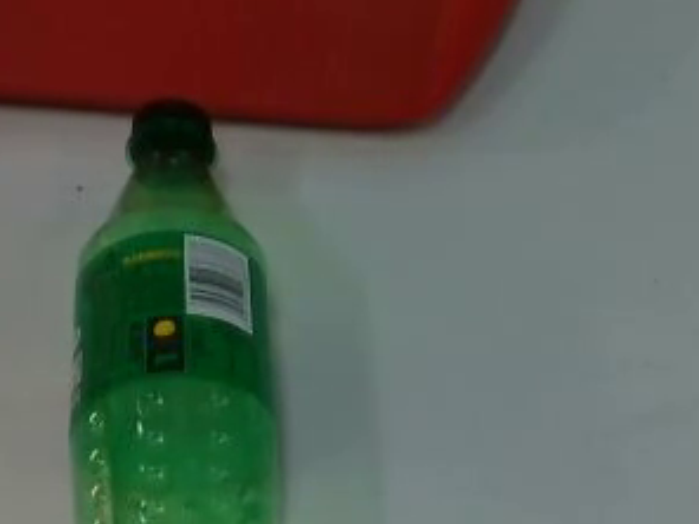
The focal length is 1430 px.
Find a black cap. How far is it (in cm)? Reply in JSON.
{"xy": [168, 126], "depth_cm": 51.6}
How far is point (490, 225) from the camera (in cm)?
54.1
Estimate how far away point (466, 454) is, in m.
0.474
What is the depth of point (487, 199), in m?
0.550
